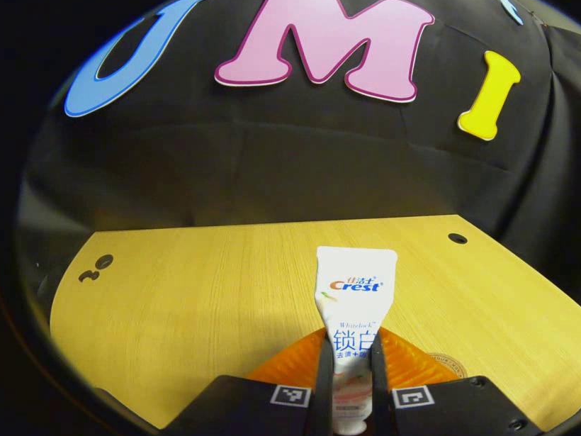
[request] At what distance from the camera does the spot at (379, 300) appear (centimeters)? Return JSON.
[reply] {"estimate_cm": 11.5}
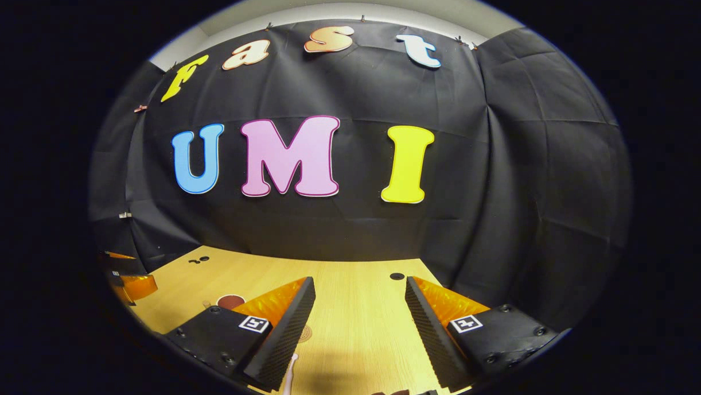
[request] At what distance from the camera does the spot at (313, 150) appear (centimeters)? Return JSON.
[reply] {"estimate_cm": 51.8}
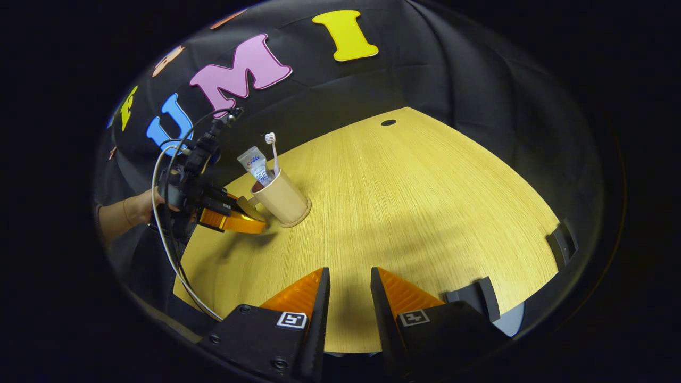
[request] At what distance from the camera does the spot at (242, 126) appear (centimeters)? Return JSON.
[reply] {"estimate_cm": 55.9}
